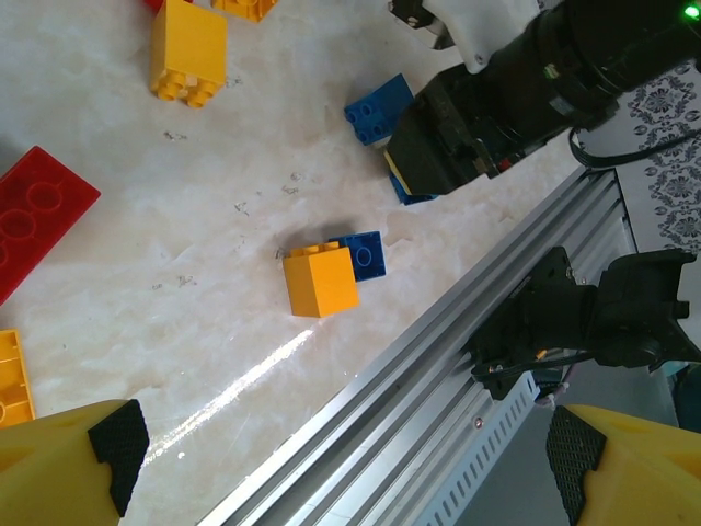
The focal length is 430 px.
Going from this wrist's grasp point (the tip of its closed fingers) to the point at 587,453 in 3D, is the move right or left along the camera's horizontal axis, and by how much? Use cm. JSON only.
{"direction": "right", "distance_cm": 4.5}

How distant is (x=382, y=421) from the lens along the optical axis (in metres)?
0.327

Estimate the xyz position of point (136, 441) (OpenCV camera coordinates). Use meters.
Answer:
(-0.044, 0.037, 0.091)

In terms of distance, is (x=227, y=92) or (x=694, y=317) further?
(x=694, y=317)

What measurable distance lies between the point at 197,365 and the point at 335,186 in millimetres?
152

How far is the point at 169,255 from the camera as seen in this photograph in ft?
0.779

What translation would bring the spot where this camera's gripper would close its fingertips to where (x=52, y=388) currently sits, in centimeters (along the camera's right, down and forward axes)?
(-13.8, 2.3, 10.8)

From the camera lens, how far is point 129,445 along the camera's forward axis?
0.088 metres

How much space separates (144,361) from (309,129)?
0.181 m

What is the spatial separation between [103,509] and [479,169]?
240 mm

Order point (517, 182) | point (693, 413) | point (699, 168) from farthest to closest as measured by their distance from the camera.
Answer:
point (693, 413) → point (699, 168) → point (517, 182)

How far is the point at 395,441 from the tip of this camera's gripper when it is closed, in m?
0.263

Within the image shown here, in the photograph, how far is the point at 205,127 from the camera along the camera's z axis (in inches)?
9.99

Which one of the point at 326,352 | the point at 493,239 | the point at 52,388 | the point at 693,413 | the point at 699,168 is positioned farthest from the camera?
the point at 693,413

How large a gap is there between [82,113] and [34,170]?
0.048m

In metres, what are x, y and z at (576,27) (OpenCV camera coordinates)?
(0.106, -0.108, 0.193)

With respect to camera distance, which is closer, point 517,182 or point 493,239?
point 493,239

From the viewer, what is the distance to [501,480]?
1.339 ft

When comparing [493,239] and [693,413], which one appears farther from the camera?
[693,413]

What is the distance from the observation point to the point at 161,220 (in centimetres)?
23.6

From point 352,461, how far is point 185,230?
19.7 centimetres

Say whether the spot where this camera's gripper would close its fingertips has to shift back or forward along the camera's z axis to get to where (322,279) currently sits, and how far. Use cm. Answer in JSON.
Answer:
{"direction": "forward", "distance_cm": 16.7}

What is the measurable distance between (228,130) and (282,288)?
0.103 m

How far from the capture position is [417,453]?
1.139 feet

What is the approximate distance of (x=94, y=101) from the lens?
0.219m

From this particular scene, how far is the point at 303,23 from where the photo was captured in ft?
0.987

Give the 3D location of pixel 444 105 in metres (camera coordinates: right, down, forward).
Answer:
(0.056, -0.089, 0.238)
